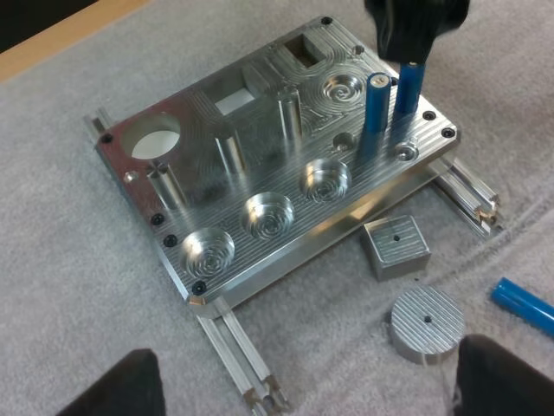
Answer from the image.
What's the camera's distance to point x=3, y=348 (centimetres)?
about 42.0 centimeters

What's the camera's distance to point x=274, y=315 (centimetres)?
about 41.2 centimeters

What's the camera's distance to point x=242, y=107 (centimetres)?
about 44.3 centimeters

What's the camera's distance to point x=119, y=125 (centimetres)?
about 44.8 centimeters

